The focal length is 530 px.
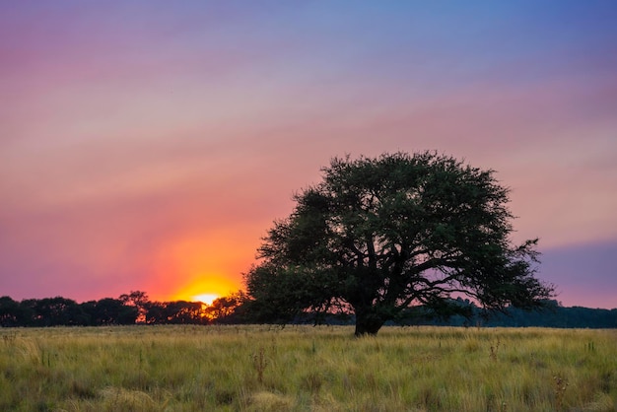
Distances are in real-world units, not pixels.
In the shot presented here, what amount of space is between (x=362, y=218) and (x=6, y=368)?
17629 mm

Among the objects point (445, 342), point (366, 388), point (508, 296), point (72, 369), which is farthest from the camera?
point (508, 296)

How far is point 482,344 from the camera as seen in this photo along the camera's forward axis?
714 inches

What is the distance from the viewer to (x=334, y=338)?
2422 centimetres

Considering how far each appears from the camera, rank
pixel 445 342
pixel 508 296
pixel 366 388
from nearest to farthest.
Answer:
pixel 366 388
pixel 445 342
pixel 508 296

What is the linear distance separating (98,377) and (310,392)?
4911 mm

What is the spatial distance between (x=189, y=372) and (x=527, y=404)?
7.17m

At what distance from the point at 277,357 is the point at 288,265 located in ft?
48.0

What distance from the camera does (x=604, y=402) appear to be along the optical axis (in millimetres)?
8469

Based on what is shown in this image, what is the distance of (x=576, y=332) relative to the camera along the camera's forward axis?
30.1 m

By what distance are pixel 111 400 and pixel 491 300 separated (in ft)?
73.7

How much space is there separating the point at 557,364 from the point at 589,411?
4765 mm

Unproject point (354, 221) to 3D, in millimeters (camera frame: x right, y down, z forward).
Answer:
(2318, 773, 26688)

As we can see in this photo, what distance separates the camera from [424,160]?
2955cm

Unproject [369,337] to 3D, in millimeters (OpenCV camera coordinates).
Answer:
(2599, 5641, 22625)

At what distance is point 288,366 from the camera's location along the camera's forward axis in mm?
12938

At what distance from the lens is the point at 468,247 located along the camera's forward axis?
26.4 meters

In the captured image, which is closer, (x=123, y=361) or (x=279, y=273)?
(x=123, y=361)

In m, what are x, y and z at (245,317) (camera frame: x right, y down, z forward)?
(-3.33, 5.96, 28.11)

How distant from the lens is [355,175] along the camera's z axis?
94.9 ft

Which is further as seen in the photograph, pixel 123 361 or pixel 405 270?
pixel 405 270

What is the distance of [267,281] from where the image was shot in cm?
2781

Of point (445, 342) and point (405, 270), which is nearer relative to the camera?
point (445, 342)
